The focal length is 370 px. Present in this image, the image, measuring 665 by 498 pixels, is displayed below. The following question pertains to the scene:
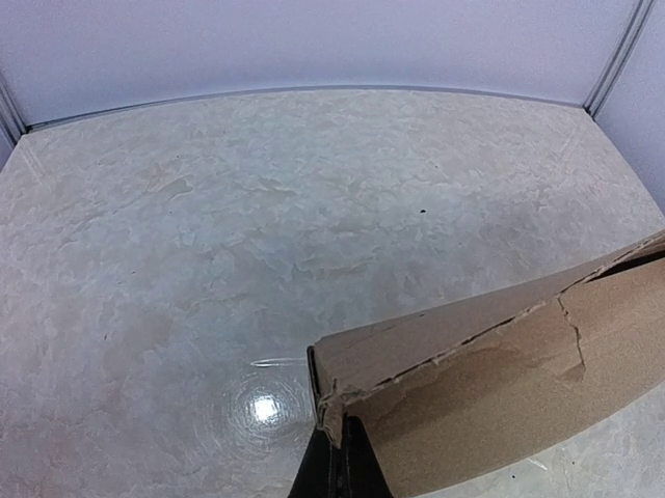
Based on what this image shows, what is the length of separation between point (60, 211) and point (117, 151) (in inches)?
4.57

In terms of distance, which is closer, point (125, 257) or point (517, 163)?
point (125, 257)

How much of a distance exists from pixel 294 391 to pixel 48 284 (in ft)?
0.952

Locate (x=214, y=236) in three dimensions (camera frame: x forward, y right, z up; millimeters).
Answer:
(368, -123, 14)

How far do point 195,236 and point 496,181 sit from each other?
0.378m

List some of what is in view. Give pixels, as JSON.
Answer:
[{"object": "box", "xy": [488, 394]}]

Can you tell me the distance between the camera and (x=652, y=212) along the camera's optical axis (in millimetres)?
465

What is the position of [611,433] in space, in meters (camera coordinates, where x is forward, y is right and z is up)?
(0.266, 0.284, -0.187)

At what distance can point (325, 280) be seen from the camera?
0.349m

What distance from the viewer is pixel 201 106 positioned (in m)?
0.496

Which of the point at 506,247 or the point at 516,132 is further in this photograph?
the point at 516,132

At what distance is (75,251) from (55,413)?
0.590 ft

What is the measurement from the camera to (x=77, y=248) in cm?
34.4

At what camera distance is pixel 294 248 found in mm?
366

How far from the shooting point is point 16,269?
0.319 m

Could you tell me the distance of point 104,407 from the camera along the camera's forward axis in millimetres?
257

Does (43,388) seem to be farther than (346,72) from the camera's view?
No

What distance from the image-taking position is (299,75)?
54.9 centimetres
